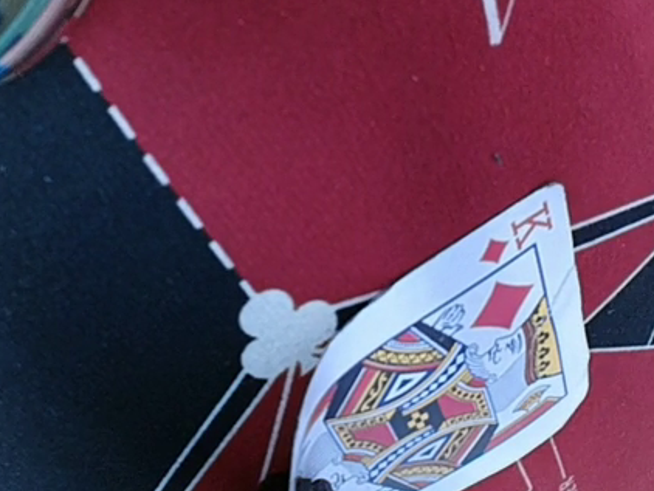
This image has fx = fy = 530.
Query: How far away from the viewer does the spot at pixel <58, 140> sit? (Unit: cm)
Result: It's about 5.9 centimetres away.
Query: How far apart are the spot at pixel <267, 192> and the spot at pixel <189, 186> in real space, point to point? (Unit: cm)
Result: 1.1 centimetres or so.
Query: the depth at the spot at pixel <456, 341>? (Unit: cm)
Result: Depth: 9.2 centimetres.
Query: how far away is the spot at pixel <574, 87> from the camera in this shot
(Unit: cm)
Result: About 8.4 centimetres from the camera.
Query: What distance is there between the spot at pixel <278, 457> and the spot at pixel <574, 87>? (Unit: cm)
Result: Around 8.5 centimetres.
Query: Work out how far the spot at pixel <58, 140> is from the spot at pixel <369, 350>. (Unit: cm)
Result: Estimated: 5.8 centimetres.
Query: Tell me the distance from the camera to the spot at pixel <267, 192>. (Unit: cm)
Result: It's about 7.1 centimetres away.
